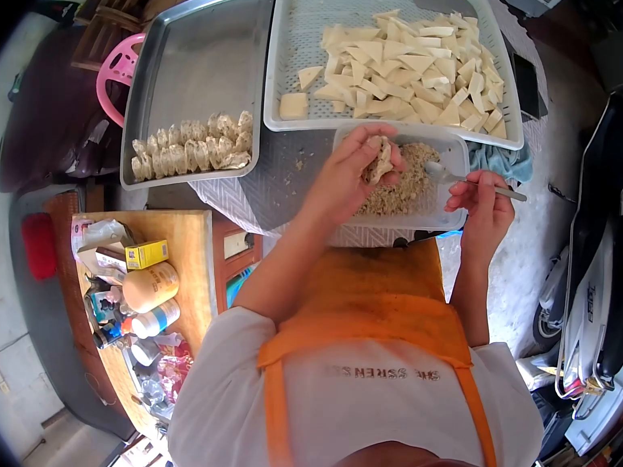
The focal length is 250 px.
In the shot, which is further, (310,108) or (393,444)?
(310,108)

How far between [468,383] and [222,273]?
701mm

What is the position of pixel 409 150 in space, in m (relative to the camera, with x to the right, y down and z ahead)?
(0.158, -0.137, 0.366)

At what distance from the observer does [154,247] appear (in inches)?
21.86

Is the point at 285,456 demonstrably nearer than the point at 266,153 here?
Yes

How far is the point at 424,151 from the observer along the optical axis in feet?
1.180

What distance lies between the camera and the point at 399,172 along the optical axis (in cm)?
37.4

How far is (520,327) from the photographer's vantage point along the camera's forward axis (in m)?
0.995

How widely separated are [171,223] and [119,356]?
733 millimetres

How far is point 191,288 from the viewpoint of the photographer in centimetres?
62.7

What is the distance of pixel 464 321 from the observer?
12.05 inches

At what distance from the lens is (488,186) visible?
22.8 centimetres

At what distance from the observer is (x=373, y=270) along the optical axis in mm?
406

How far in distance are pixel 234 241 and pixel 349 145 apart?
69.8 centimetres

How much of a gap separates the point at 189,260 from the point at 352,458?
2.055 ft

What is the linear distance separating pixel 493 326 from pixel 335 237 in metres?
1.277

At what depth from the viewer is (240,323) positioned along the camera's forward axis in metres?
0.294

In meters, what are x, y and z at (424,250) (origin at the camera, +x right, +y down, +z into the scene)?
(0.229, 0.032, 0.467)

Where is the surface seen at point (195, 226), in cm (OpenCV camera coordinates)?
(-30.6, -2.0, 60.2)

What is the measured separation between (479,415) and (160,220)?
780 mm
